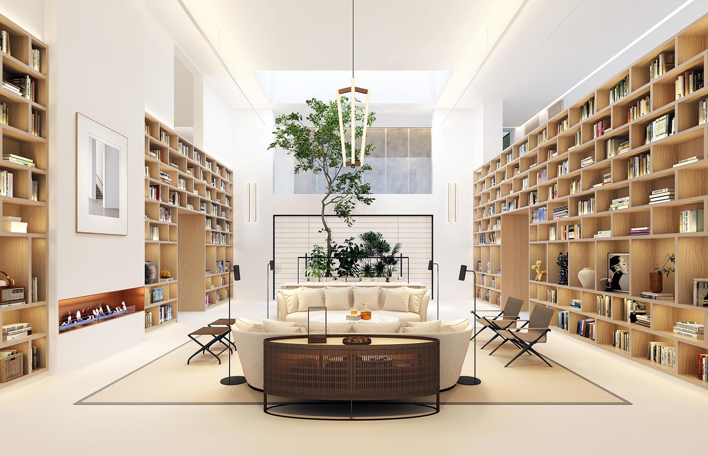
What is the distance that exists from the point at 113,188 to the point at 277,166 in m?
7.54

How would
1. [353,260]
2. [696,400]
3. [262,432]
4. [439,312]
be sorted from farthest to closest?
1. [353,260]
2. [439,312]
3. [696,400]
4. [262,432]

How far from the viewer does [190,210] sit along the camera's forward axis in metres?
10.1

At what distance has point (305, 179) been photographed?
45.5 feet

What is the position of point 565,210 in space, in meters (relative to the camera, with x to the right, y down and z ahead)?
(3.71, -0.31, 8.17)

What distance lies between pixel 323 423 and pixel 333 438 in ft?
1.17

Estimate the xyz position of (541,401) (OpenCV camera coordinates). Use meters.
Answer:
(1.82, 1.69, 4.53)

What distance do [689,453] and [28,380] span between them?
6.25 m

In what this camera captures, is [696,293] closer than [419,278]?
Yes

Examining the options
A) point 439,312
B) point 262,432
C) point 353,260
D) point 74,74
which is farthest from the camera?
point 353,260

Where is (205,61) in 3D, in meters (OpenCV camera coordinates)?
(-3.32, -3.73, 10.45)

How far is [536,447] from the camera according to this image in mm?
3484

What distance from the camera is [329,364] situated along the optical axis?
4.08 metres

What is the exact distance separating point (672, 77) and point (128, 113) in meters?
7.37

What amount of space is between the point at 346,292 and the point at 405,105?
728 centimetres

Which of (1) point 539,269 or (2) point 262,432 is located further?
(1) point 539,269

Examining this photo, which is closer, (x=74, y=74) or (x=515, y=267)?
(x=74, y=74)

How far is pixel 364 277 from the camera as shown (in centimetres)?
1203

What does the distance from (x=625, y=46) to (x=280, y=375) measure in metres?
8.76

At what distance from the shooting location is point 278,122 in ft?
40.0

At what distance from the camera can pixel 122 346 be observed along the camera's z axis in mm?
6816

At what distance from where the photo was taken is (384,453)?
3.38 meters

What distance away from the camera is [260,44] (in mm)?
9273
